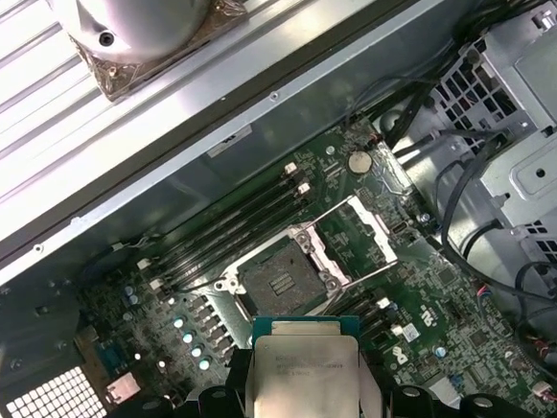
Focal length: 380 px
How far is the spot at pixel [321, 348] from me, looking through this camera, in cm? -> About 15.5 cm.
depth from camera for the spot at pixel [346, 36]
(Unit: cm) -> Roughly 19.0 cm.
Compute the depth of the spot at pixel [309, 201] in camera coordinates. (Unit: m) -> It's about 0.324 m away.
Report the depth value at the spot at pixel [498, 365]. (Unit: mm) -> It's roughly 312 mm from the lens.
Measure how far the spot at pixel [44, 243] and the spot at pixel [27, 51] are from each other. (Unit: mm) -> About 283 mm.
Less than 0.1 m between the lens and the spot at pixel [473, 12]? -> no
